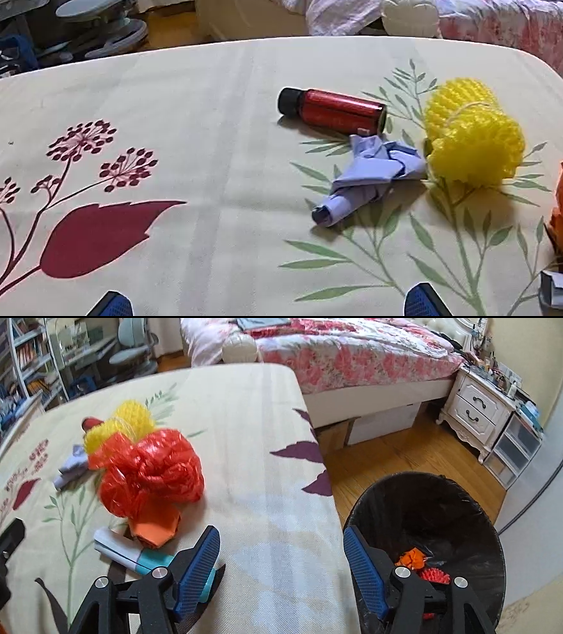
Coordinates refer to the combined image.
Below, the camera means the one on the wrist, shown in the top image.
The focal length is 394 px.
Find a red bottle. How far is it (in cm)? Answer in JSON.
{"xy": [333, 110], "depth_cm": 23.8}
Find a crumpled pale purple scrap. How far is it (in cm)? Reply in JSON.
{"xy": [368, 179], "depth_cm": 18.5}
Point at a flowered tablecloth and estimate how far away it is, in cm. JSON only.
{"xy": [198, 246], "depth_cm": 18.8}
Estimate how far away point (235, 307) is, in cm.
16.1
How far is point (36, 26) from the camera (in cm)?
221.8
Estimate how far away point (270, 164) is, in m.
0.231
